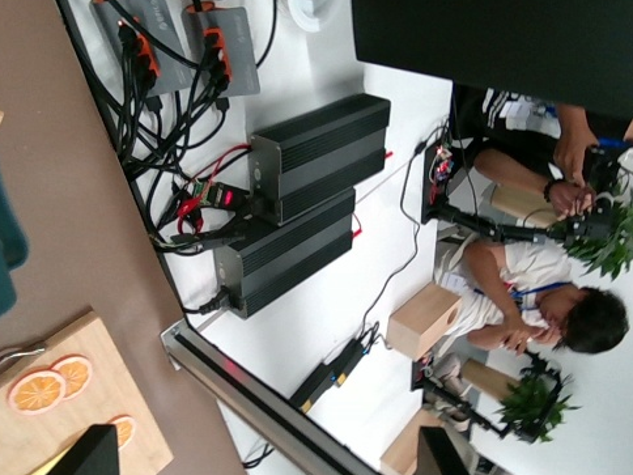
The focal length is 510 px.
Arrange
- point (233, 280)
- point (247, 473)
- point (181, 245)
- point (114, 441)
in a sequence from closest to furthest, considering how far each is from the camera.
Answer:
point (114, 441)
point (181, 245)
point (233, 280)
point (247, 473)

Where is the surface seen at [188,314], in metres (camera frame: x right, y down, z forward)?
(-0.176, 0.107, 0.691)

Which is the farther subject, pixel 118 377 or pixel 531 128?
pixel 531 128

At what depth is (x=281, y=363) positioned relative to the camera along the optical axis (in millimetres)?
948

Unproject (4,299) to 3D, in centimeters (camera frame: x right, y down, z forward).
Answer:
(-14.1, 2.8, 22.2)

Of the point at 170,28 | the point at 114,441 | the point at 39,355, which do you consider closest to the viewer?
the point at 114,441

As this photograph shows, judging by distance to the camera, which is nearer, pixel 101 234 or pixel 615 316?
pixel 101 234

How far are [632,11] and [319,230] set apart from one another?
1.518ft

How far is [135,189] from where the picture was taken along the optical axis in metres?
0.565

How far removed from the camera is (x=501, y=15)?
0.473 meters

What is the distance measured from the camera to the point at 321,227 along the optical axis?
76.6cm

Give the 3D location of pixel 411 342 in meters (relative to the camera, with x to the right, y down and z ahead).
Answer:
(0.231, 0.256, 1.236)

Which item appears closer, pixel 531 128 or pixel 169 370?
pixel 169 370

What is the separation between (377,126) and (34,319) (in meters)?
0.530

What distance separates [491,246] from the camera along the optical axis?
1.799 metres

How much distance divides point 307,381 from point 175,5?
0.765 m

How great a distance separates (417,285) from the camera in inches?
51.92

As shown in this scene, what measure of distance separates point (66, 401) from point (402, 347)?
872 mm

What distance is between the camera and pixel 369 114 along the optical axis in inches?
29.43

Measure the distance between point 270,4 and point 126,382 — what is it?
49.2 cm

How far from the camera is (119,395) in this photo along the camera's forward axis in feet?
2.049

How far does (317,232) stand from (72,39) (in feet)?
1.368

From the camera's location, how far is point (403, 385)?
1.565 meters
